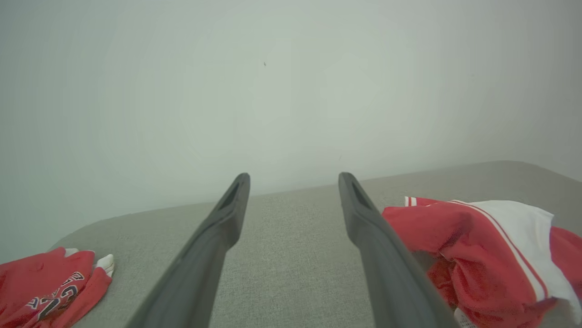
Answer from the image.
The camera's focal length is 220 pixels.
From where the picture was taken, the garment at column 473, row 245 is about 186 mm away.
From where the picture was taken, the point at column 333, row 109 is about 562 mm away.
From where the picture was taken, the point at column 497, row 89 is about 625 mm away.
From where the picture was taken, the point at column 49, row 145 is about 469 mm away.
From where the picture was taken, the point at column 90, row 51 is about 421 mm away.
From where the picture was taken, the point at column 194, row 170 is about 556 mm away.
